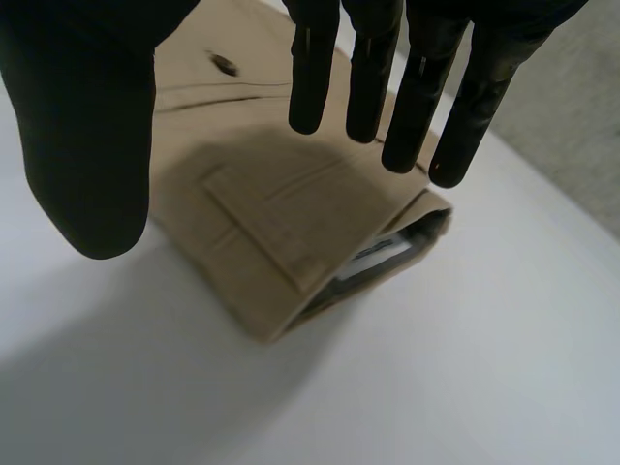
### Give me the range from the camera to the spot at x=130, y=393. No need to be exact. Spell it out.
Twenty-three centimetres

### Distance of the spot at x=566, y=113 from the lens? No need to be exact. Spell it out.
Fifty-five centimetres

### Is the separation between the spot at x=545, y=102 and the camera under 20 centimetres?
No

